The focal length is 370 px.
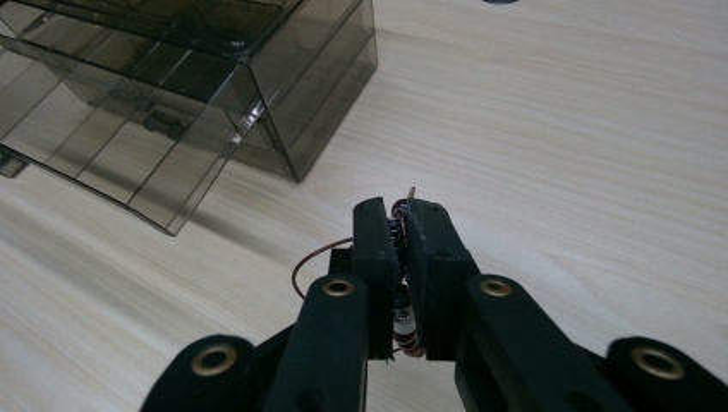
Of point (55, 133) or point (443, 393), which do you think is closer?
point (443, 393)

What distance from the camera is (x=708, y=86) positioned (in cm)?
27.1

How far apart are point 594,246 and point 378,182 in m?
0.14

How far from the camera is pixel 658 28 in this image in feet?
1.01

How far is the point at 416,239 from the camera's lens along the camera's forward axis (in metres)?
0.09

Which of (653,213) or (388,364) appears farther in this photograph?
(653,213)

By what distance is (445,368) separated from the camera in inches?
7.69

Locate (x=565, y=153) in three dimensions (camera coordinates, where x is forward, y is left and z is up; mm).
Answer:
(255, -139, 36)

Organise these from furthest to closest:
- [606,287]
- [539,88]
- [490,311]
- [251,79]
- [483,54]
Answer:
[483,54], [539,88], [606,287], [251,79], [490,311]

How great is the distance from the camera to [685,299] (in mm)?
201

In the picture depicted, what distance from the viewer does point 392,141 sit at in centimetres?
27.6

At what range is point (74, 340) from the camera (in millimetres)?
226

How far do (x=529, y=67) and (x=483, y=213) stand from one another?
144mm

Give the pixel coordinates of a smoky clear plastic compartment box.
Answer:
(174, 95)

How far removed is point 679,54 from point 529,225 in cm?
20.3

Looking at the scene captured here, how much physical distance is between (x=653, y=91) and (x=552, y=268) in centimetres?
17.0

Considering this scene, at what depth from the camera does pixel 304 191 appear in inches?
10.30

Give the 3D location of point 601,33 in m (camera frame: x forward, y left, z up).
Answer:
(0.312, -0.201, 0.145)
